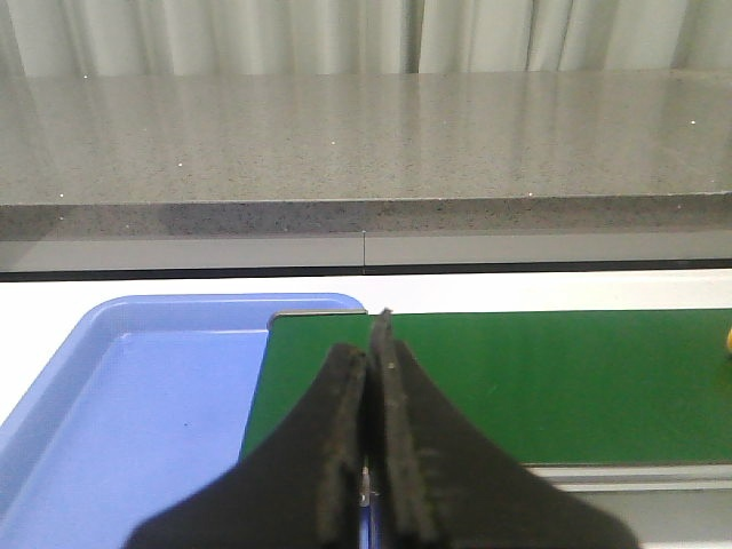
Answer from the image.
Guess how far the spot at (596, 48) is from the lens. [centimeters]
around 112.4 cm
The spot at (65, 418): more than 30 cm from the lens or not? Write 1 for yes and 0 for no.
1
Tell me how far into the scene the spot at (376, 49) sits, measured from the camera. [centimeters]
around 111.8 cm
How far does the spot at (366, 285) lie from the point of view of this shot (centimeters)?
around 62.2 cm
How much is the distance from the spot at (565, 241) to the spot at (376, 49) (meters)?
around 0.664 m
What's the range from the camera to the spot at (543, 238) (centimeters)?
around 61.5 cm
